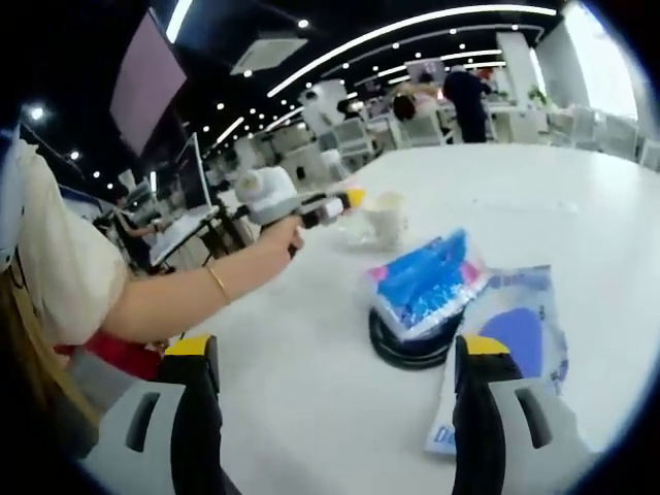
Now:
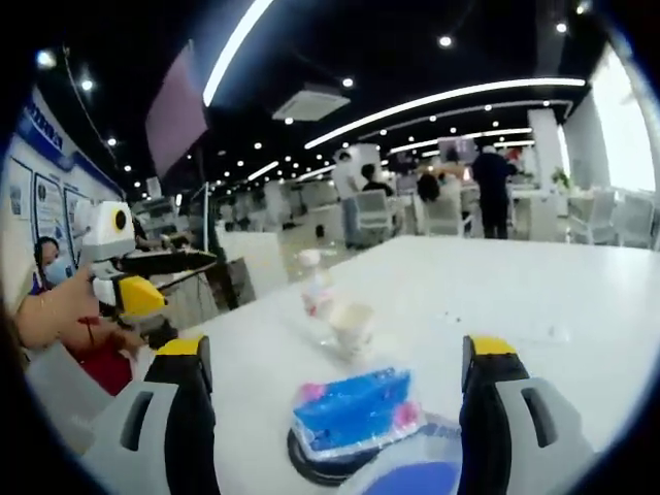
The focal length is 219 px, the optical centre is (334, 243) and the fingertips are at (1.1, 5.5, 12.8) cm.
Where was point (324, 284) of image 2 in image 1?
[346, 184]
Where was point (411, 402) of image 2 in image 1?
[470, 261]
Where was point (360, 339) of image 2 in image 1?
[399, 223]
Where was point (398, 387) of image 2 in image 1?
[456, 246]
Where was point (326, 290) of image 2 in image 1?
[352, 186]
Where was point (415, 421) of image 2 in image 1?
[480, 277]
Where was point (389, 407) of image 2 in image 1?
[452, 270]
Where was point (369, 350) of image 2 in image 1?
[407, 236]
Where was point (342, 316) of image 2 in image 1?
[378, 203]
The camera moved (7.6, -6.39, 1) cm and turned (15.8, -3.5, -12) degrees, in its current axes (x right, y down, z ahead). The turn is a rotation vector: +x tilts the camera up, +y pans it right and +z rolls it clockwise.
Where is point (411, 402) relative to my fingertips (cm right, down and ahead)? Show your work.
Same point in image 1: (470, 261)
Lens distortion: noticeable, but triangulation still works here
With the camera's turn undone = (470, 261) rotated by (-15.8, 3.5, 12) degrees = (488, 361)
Parallax in x = 488 - 411 = 77 px
Pixels from centre = 488 - 334 = 154 px
Depth = (focal length * move right - pixels from centre * move ahead) / parallax = (219 * 7.6 - 154 * 1) / 77 = (1664.4 - 154) / 77 = 1510.4 / 77 = 19.6 cm
Right of the camera ≈ 9.1 cm
Down from the camera ≈ 18.8 cm
From the fingertips = (right, down, depth) - fingertips = (9.1, 18.8, 19.6) - (1.1, 5.5, 12.8) = (8.0, 13.3, 6.8) cm
Between the fingers? no
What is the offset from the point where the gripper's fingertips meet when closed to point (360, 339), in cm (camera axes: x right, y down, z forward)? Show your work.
Same point in image 1: (399, 223)
Lens distortion: small
With the camera's turn undone = (399, 223) rotated by (-15.8, 3.5, 12) degrees = (412, 300)
Parallax in x = 412 - 360 = 52 px
Pixels from centre = 412 - 334 = 78 px
Depth = (focal length * move right - pixels from centre * move ahead) / parallax = (219 * 7.6 - 78 * 1) / 52 = (1664.4 - 78) / 52 = 1586.4 / 52 = 30.5 cm
Right of the camera ≈ 3.9 cm
Down from the camera ≈ 14.5 cm
From the fingertips = (right, down, depth) - fingertips = (3.9, 14.5, 30.5) - (1.1, 5.5, 12.8) = (2.8, 9.0, 17.7) cm
Between the fingers? no
